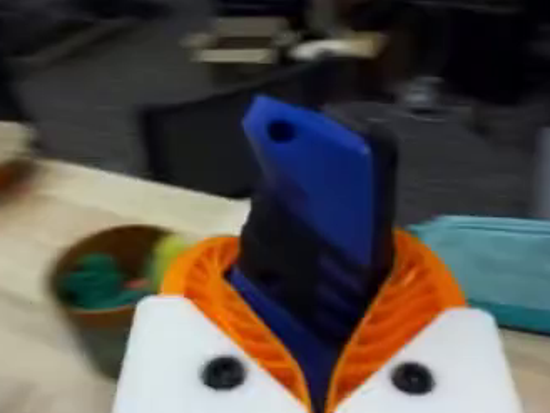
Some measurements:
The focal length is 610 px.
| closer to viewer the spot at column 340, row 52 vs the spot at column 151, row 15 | The spot at column 340, row 52 |
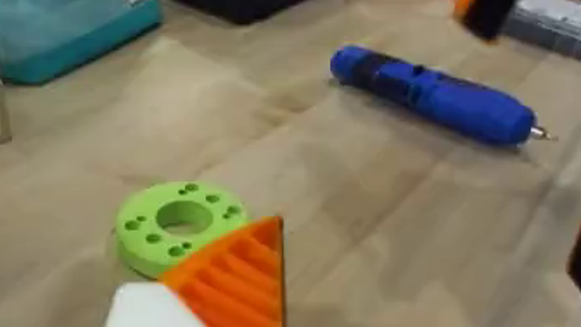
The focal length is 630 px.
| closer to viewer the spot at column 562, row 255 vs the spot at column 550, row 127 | The spot at column 562, row 255 |
